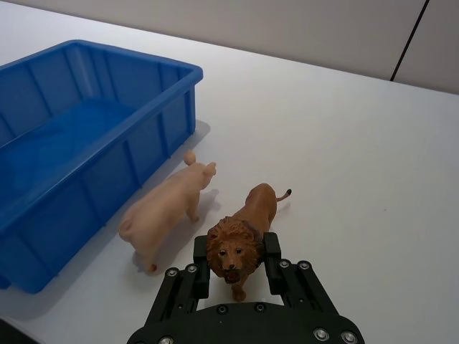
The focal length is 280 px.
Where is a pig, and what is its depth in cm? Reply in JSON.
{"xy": [168, 208], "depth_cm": 19.3}
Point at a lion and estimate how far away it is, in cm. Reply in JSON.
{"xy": [251, 216], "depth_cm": 17.6}
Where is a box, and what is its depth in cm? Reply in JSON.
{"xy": [108, 168], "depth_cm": 20.9}
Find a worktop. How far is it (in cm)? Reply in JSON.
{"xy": [344, 143], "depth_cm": 33.1}
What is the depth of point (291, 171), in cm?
29.1
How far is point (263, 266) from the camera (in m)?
0.210
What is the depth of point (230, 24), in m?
0.517
